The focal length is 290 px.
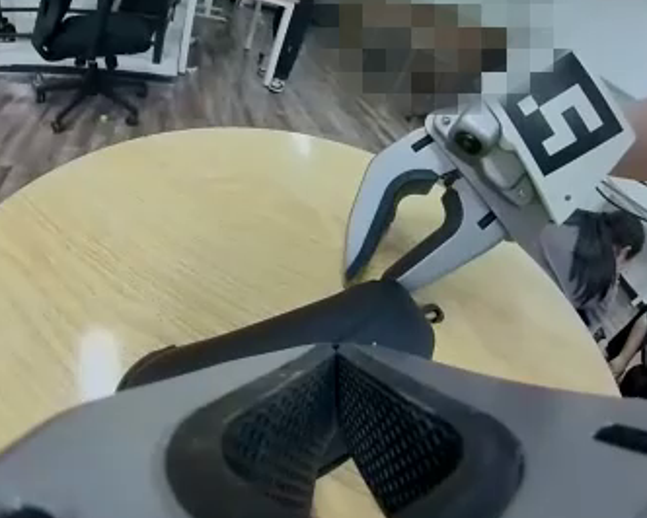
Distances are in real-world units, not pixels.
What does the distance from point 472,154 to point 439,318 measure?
132mm

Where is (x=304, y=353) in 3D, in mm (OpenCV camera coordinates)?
(-6, 32, 100)

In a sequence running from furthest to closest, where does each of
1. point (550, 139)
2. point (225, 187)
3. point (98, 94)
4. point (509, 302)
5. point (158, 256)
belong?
point (98, 94), point (509, 302), point (225, 187), point (158, 256), point (550, 139)

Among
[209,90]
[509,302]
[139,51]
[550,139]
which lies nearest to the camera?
[550,139]

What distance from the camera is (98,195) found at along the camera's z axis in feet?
0.58

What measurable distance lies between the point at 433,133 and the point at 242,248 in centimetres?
15.4

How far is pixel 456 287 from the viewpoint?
0.27m

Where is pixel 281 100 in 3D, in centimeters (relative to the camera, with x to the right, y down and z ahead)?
(-34.1, -123.9, 208.1)

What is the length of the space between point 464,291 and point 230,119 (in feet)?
5.88

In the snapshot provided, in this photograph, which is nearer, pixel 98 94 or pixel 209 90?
pixel 98 94

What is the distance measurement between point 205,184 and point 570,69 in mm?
266

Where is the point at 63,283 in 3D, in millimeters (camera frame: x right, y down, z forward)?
(-143, 19, 136)

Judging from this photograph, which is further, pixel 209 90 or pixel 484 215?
pixel 209 90

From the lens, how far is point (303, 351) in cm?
10.1

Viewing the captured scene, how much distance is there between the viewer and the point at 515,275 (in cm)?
31.6

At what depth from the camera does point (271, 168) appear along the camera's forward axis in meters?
0.27

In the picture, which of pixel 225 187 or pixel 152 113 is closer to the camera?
pixel 225 187

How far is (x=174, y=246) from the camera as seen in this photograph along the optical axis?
0.18 metres

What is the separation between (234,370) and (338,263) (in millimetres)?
151

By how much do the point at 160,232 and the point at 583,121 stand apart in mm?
267

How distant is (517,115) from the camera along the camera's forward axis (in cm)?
13.5

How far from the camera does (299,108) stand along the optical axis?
2097 mm

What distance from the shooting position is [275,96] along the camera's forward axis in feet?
6.89
